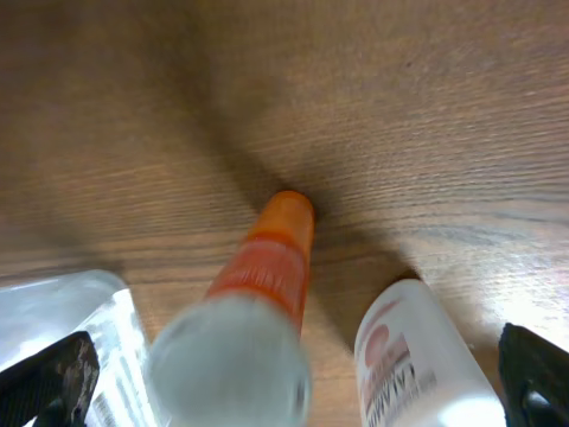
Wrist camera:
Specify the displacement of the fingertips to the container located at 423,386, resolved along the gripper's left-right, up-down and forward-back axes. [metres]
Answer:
Right: 0.049 m, down: 0.039 m, forward: 0.024 m.
